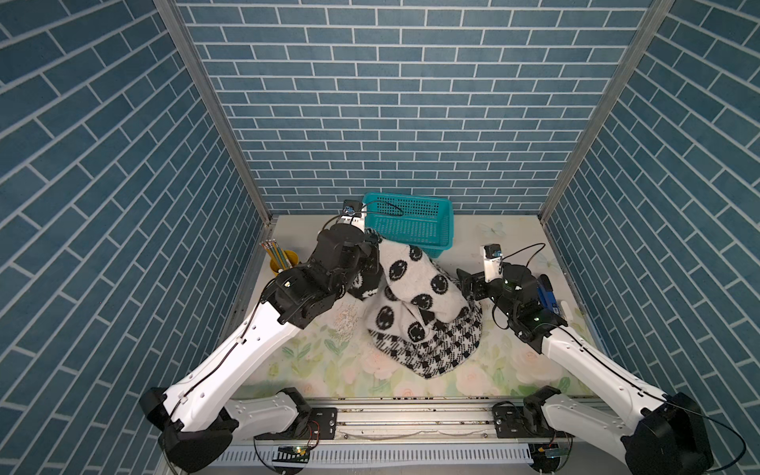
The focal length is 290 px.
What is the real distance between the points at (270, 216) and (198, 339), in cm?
56.9
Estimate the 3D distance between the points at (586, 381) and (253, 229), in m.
1.162
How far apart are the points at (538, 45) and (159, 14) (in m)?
0.963
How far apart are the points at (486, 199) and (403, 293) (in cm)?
62.5
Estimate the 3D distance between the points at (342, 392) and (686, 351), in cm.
84.0
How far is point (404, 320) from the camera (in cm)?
89.0
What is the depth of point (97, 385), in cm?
55.0
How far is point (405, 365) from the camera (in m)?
0.813
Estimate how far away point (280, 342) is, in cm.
43.2
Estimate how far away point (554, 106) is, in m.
0.918
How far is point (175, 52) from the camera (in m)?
0.755
